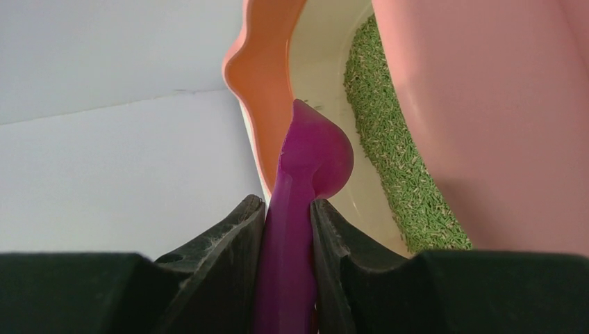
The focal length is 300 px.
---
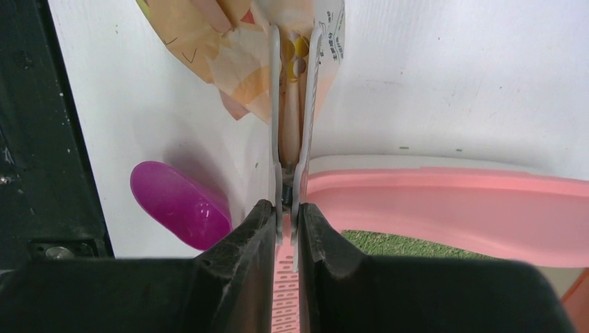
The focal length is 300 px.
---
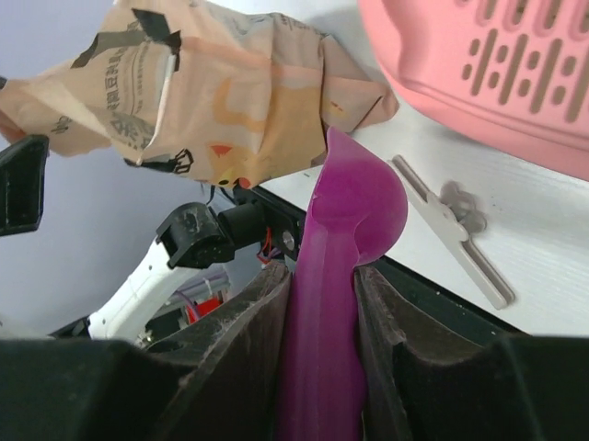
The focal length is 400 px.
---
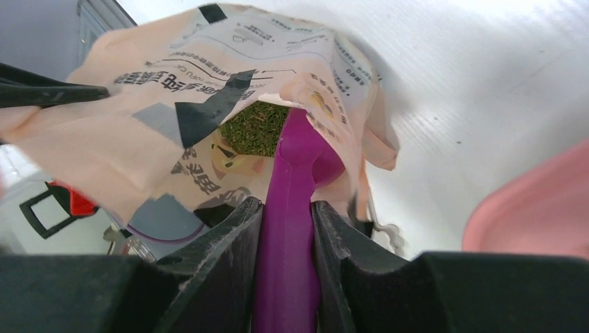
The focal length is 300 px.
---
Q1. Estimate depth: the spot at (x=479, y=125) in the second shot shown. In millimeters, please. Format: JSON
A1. {"estimate_mm": 314}

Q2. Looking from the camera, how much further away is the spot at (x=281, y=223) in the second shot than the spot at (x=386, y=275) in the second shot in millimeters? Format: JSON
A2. {"estimate_mm": 104}

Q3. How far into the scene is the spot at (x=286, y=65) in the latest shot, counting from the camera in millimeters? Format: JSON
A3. {"estimate_mm": 187}

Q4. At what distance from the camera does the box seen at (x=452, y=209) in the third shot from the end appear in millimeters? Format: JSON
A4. {"estimate_mm": 231}

